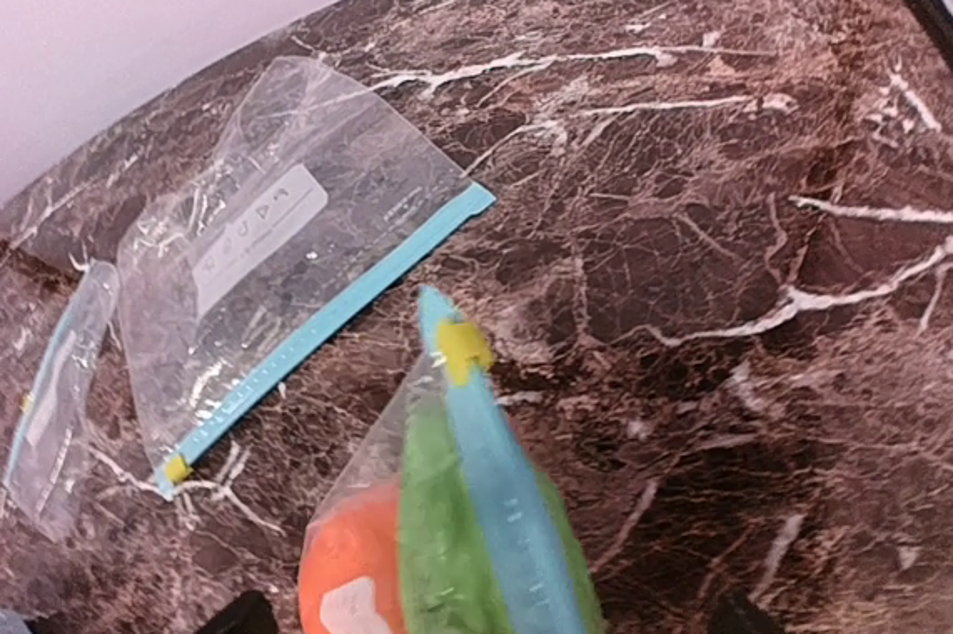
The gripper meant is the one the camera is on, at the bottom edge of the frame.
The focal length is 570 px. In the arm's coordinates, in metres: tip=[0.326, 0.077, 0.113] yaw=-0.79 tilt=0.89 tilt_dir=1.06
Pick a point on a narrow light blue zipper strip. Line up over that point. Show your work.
Narrow light blue zipper strip: pixel (337, 312)
Going straight down, the gripper lands at: (592, 597)
Gap right in the picture ≈ -0.112 m
Gap up in the picture ≈ 0.127 m
Picture right, in the arm's axes = (cos(yaw), sin(yaw)) = (cos(-0.79), sin(-0.79)) = (0.704, -0.710)
Picture up, in the arm's axes = (-sin(yaw), cos(yaw)) = (0.710, 0.704)
Move = gap right × picture right + gap up × picture up = -0.112 × (0.704, -0.710) + 0.127 × (0.710, 0.704) = (0.011, 0.169) m
New position = tip + move = (0.326, 0.077) + (0.011, 0.169) = (0.337, 0.246) m
Length of the move = √(0.011² + 0.169²) = 0.169 m
Lined up already (within 0.02 m)? 0.169 ≥ 0.02, so no
